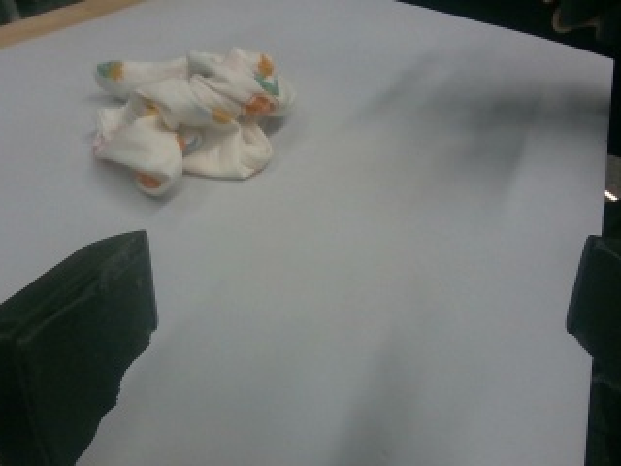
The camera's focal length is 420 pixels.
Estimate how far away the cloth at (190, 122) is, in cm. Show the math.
True size ≈ 12.9 cm
Opposite edges: (97, 133), (288, 111)
Apparent size = √((288 − 97)² + (133 − 111)²) = 192 px
Depth = focal length × true size ÷ apparent size = 420 × 12.9 ÷ 192 = 28.2 cm
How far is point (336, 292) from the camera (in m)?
0.218
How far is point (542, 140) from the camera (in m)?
0.345
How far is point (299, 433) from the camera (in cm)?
16.8
